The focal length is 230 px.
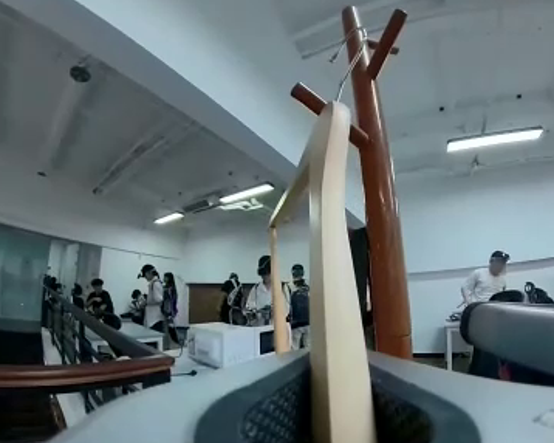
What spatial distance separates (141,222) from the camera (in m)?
5.77

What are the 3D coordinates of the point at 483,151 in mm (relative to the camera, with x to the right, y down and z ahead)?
(2964, -1109, 2548)

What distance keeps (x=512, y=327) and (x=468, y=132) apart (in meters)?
3.75

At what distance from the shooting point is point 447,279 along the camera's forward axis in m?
2.98

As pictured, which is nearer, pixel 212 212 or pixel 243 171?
pixel 243 171

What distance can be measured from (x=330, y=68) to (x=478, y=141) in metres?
1.80

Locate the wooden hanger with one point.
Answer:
[331, 309]

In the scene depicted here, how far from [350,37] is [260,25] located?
69.47 inches

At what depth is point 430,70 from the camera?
6.154 feet

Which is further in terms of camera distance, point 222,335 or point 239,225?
point 239,225

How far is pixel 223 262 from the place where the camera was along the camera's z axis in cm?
565.8

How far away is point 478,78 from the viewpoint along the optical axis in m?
1.75

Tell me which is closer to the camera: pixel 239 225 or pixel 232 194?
pixel 232 194

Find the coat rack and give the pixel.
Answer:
(384,247)

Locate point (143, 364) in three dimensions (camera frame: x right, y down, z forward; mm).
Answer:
(-480, 478, 694)

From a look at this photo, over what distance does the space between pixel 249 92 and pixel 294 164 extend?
1.845 feet

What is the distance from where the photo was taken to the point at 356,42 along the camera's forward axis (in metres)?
0.28

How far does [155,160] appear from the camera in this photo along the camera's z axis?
386.1cm

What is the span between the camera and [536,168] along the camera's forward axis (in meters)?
2.35
